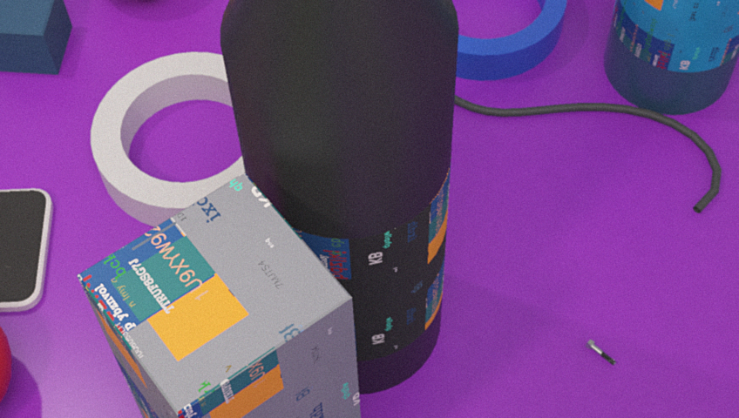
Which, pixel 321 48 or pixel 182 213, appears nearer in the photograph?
pixel 321 48

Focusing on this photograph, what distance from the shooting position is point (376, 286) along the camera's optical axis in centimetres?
52.0

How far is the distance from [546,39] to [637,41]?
0.204ft

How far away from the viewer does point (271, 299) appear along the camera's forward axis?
42.0 cm

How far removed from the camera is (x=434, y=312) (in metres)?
0.588

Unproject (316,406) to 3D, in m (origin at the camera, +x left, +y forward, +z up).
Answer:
(0.021, 0.471, -0.077)

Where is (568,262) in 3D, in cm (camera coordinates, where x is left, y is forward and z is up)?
(-10.8, 65.3, -2.9)

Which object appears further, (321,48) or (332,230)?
(332,230)

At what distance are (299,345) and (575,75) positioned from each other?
36.0 cm

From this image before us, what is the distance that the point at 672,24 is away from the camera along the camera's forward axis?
2.108 feet

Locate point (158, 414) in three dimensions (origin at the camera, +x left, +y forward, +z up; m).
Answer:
(0.081, 0.462, -0.079)

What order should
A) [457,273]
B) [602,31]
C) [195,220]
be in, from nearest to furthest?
[195,220], [457,273], [602,31]

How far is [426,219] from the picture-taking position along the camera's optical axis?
498 mm

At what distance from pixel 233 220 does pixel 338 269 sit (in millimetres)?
79

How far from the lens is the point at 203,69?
0.700m

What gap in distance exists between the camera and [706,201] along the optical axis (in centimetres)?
66.7

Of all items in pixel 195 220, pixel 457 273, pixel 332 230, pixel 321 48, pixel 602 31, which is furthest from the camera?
pixel 602 31

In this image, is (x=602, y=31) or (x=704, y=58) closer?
(x=704, y=58)

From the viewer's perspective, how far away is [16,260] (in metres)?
0.652

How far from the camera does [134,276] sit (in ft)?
1.398

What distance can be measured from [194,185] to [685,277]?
0.270 m

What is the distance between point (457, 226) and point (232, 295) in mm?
265

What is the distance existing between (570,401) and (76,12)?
0.392 metres
